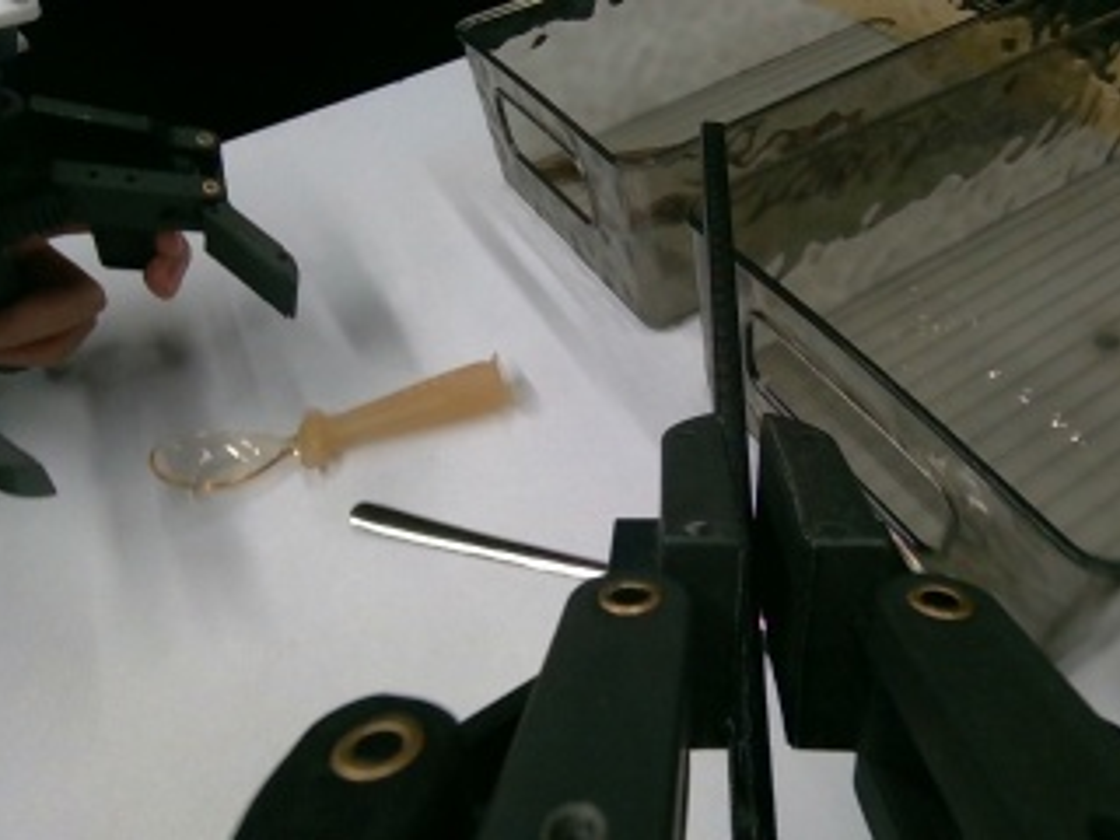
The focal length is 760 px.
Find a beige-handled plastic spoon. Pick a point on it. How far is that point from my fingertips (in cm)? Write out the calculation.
Where the fingertips would meet: pixel (724, 464), depth ≈ 11.2 cm
Beige-handled plastic spoon: pixel (204, 463), depth ≈ 28.6 cm
Ahead = object depth − fingertip depth = 28.6 − 11.2 = 17.4 cm
Right of the fingertips ≈ -18.3 cm
Down from the fingertips ≈ 1.0 cm
Straight-line distance = √(ahead² + right² + down²) = √(17.4² + (-18.3)² + 1.0²) = 25.3 cm
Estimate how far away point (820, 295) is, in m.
0.294
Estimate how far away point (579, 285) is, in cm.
33.0
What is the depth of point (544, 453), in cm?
27.2
